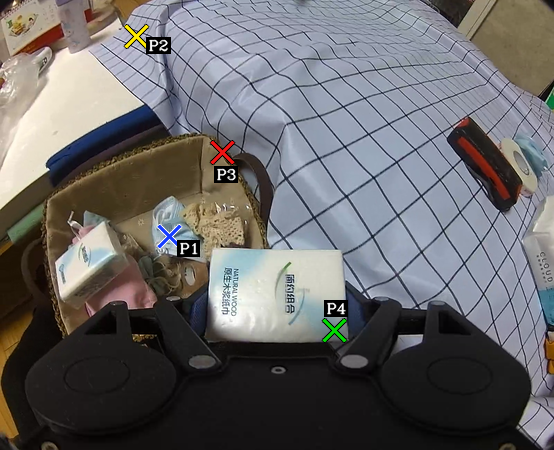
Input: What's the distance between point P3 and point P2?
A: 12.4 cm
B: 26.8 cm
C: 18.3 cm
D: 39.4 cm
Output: D
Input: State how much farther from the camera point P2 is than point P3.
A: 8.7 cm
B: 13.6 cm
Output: A
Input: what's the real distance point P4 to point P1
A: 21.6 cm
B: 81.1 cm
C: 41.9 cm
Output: A
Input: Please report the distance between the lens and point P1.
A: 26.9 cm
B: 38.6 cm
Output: A
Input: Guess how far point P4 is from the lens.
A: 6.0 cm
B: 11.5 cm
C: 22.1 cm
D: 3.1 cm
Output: B
